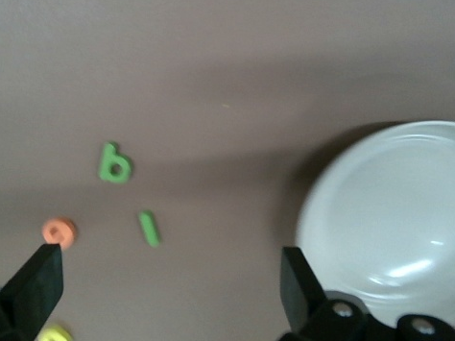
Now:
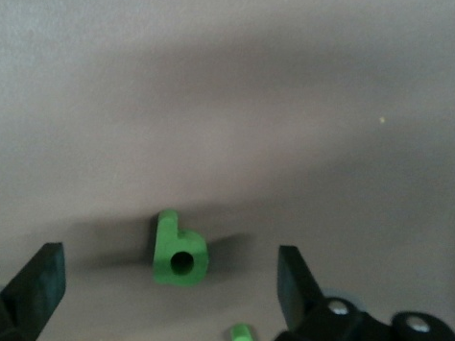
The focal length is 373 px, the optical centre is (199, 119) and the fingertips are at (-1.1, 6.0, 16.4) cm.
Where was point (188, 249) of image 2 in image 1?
[120, 163]
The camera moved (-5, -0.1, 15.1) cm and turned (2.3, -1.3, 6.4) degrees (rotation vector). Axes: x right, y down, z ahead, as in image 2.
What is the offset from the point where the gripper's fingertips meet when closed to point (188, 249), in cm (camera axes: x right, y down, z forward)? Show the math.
Same point in image 1: (120, 163)
Lens distortion: small
Without the rotation = (120, 163) rotated by (-2.3, 1.3, -6.4) degrees = (135, 186)
Disparity in y = 186 - 249 = -63 px
Pixels from centre = 186 - 119 = 67 px
Depth = (focal length * move down - pixels from centre * move ahead) / disparity = (373 * (-0.1) - 67 * 15.1) / (-63) = (-37.3 - 1011.7) / (-63) = -1049 / (-63) = 16.7 cm
Right of the camera = (x - centre x) * depth / focal length = (188 - 199) * 16.7 / 373 = -0.5 cm
Down from the camera = (y - centre y) * depth / focal length = (249 - 119) * 16.7 / 373 = 5.8 cm
From the fingertips = (right, down, depth) - fingertips = (-0.5, 5.8, 16.7) - (-1.1, 6.0, 16.4) = (0.6, -0.2, 0.3) cm
Between the fingers? yes
